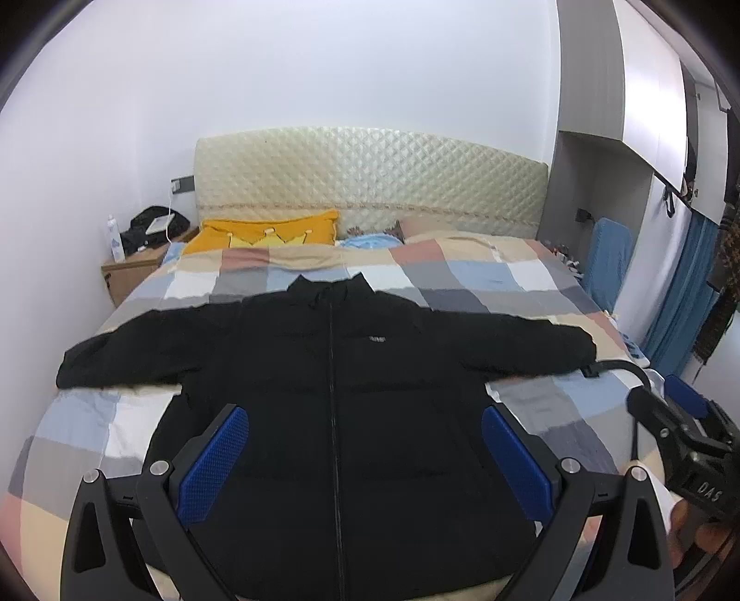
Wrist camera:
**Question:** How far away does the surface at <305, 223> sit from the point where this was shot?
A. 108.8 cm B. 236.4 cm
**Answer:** A. 108.8 cm

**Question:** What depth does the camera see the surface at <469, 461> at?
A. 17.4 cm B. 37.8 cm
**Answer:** B. 37.8 cm

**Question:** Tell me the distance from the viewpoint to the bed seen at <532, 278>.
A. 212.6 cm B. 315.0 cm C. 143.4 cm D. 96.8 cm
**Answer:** D. 96.8 cm

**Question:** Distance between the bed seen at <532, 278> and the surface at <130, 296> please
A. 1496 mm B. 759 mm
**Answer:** A. 1496 mm

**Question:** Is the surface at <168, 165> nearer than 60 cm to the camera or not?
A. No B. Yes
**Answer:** A. No

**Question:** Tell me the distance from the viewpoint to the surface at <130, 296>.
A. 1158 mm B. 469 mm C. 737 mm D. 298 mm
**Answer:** C. 737 mm

